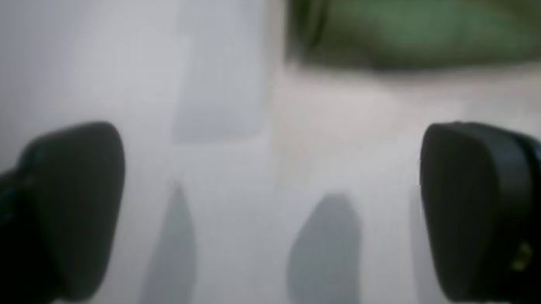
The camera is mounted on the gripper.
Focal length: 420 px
how far is point 237,104 from point 8,4 in real life
In cm, please.
Answer:
That's roughly 9.1 cm.
Now find how far point 456,138 is from point 8,120. In cm, please.
Answer:
Roughly 15.2 cm.
How much is the distance from point 0,141 to point 217,2, in cm?
Answer:
The distance is about 9.4 cm.
What depth does the camera see point 217,2 at, in cm?
Answer:
That's 16.3 cm.
Given point 456,138 and point 8,4, return the one closer to the camera.
Answer:
Point 456,138.
If I'm looking through this camera, how far away is point 237,104, in cm?
Answer:
Maybe 16.1 cm.
How far away from the viewer does point 0,141 sit, in cm?
Answer:
The depth is 15.6 cm.
Depth reading at point 8,120, in cm?
Answer:
Its depth is about 15.6 cm.
